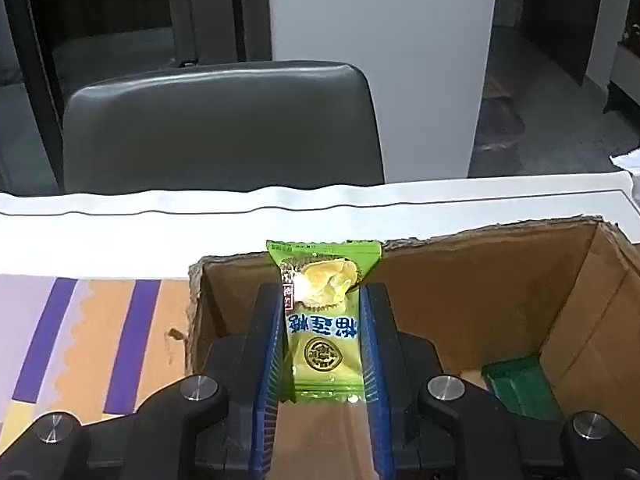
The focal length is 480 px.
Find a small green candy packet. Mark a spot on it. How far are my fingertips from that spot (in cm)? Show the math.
Where the fingertips would meet: pixel (319, 301), depth ≈ 13.1 cm
Small green candy packet: pixel (319, 278), depth ≈ 12.2 cm
Ahead = object depth - fingertip depth = 12.2 - 13.1 = -0.9 cm
Right of the fingertips ≈ 0.0 cm
Down from the fingertips ≈ -0.9 cm
Distance = √(ahead² + right² + down²) = √((-0.9)² + 0.0² + (-0.9)²) = 1.3 cm
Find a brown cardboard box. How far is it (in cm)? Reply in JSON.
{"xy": [570, 292], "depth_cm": 28.4}
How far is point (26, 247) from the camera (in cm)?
45.1
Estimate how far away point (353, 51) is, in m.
1.245
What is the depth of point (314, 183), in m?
0.561
